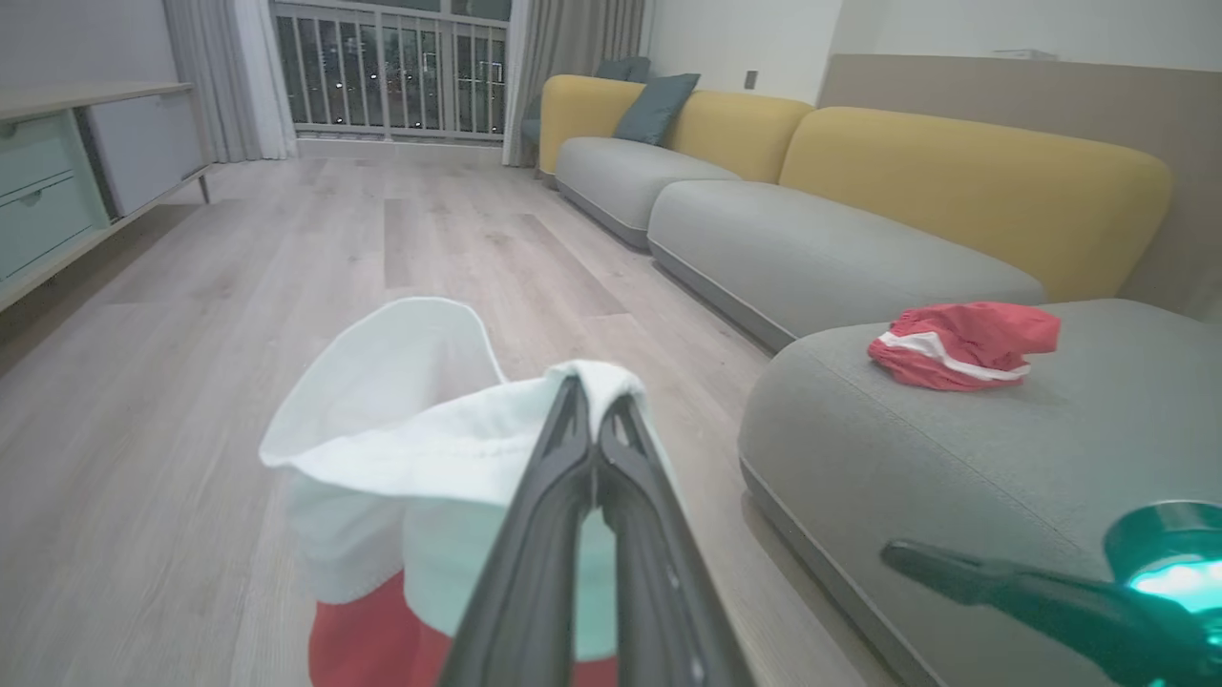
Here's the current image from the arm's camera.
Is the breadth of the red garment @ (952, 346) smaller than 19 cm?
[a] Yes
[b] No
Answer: [a]
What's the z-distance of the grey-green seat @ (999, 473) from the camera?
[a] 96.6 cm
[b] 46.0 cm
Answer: [b]
